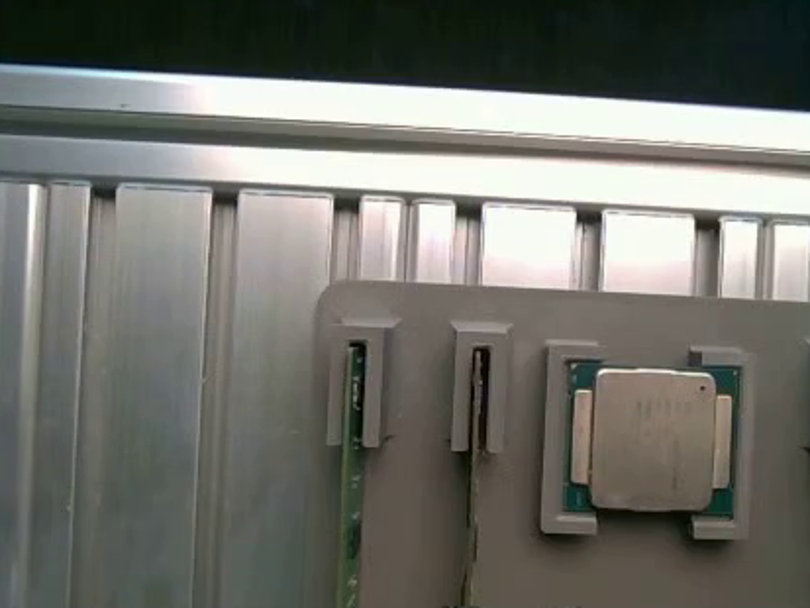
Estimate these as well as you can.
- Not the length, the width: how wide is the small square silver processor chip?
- About 37 millimetres across.
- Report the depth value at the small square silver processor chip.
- Estimated at 235 millimetres.
